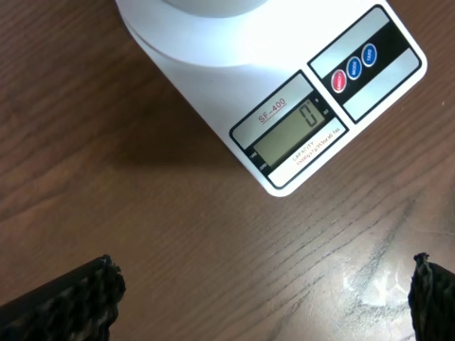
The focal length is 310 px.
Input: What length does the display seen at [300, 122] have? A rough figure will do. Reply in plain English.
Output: Around 2 inches long.
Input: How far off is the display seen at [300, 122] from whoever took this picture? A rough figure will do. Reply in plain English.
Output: Its depth is about 9 inches.
